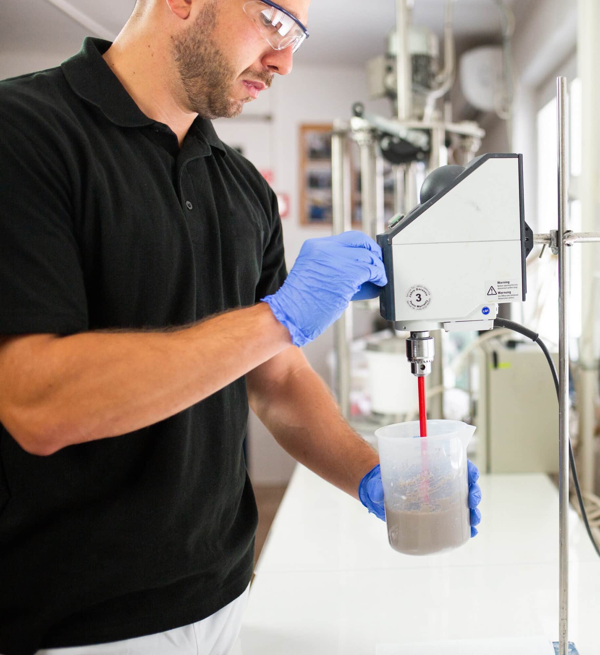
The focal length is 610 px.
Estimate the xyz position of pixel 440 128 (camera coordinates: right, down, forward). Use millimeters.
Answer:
(549, -776, 2367)

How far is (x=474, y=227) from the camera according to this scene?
806 mm

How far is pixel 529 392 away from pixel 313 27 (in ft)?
9.19

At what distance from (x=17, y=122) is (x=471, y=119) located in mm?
4671

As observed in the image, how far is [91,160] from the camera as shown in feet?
2.76

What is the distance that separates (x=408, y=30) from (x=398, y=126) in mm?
669

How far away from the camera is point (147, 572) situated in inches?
35.1

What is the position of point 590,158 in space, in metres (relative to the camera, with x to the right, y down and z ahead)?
(1.03, -0.60, 2.16)

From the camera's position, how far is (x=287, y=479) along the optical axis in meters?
4.64

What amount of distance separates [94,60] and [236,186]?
31cm

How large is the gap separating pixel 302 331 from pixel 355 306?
3.10 metres

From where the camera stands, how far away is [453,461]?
860 millimetres

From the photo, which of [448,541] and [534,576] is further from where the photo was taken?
[534,576]

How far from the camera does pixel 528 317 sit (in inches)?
140

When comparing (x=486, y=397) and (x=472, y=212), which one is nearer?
(x=472, y=212)

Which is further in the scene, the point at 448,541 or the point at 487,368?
the point at 487,368

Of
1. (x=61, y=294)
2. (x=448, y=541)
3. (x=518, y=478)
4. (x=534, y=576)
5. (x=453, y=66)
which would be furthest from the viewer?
(x=453, y=66)

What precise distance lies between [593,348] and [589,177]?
0.61 metres

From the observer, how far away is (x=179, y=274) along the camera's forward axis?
93 centimetres

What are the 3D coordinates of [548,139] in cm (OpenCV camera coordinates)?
(150, -114, 366)

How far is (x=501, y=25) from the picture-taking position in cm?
378

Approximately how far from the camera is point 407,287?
816 millimetres

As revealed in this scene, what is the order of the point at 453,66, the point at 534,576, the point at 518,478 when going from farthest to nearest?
1. the point at 453,66
2. the point at 518,478
3. the point at 534,576
